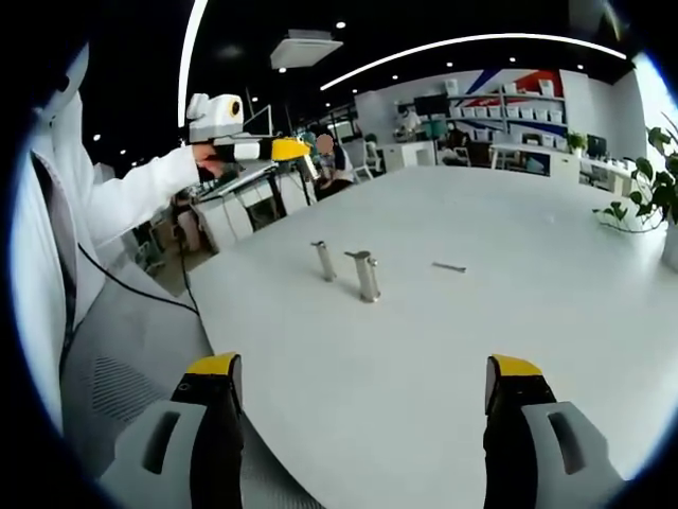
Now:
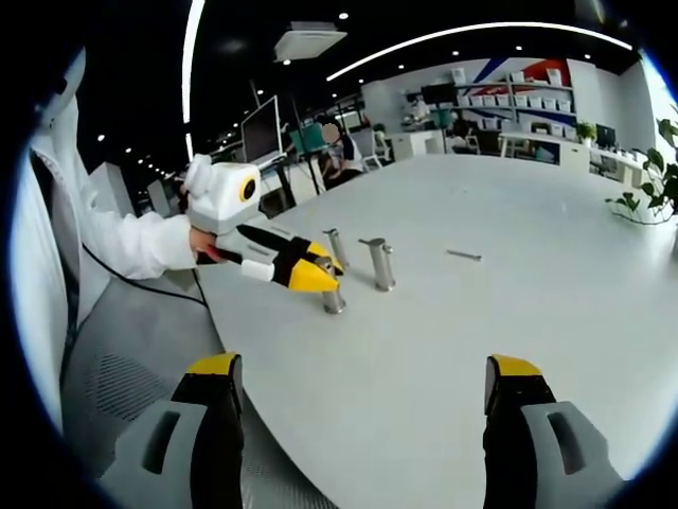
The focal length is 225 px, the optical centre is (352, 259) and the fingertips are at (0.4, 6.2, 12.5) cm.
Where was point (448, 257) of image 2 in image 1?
[434, 269]
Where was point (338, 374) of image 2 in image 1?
[327, 380]
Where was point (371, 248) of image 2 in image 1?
[356, 261]
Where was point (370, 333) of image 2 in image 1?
[356, 342]
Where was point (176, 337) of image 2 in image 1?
[167, 342]
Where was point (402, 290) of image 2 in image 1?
[388, 301]
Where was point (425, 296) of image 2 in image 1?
[410, 307]
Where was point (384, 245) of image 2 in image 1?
[369, 258]
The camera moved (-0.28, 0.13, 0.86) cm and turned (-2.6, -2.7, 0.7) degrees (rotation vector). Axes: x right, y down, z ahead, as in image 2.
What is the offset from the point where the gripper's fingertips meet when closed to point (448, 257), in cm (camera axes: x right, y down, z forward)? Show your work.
Match in image 1: (434, 269)
Lens distortion: small
With the camera's turn undone = (434, 269) rotated by (2.6, 2.7, -0.7) degrees = (446, 258)
Disparity in x = 446 - 448 = -2 px, too small to triangulate
Estimated depth ~ 29.7 cm
Right of the camera ~ 13.7 cm
Down from the camera ~ -0.3 cm
Offset = (right, down, depth) - fingertips = (13.7, -0.3, 29.7) - (0.4, 6.2, 12.5) = (13.3, -6.5, 17.2) cm
Between the fingers? no
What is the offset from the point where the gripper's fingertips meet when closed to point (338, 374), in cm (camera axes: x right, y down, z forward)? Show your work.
Match in image 1: (327, 380)
Lens distortion: too large to triangulate
Estimated depth ~ 18.8 cm
Right of the camera ~ -1.3 cm
Down from the camera ~ 10.7 cm
Offset = (right, down, depth) - fingertips = (-1.3, 10.7, 18.8) - (0.4, 6.2, 12.5) = (-1.7, 4.5, 6.3) cm
Between the fingers? no
